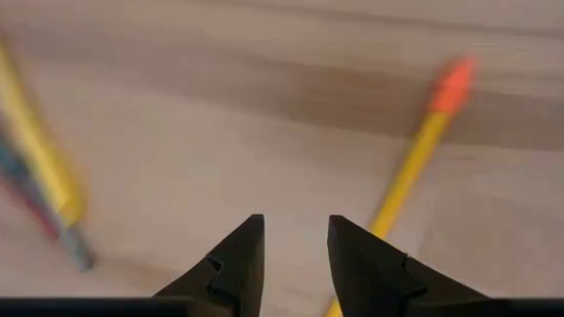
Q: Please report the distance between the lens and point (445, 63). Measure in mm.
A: The distance from the camera to point (445, 63) is 147 mm.
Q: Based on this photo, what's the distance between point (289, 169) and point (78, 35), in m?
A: From point (289, 169) to point (78, 35) it is 0.142 m.
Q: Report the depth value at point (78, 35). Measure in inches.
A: Point (78, 35) has a depth from the camera of 7.3 in.
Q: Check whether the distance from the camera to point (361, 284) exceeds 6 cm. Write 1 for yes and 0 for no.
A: 1
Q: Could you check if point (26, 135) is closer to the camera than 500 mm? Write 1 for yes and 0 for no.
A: 1
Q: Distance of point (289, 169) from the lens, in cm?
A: From where the picture was taken, point (289, 169) is about 17.3 cm away.
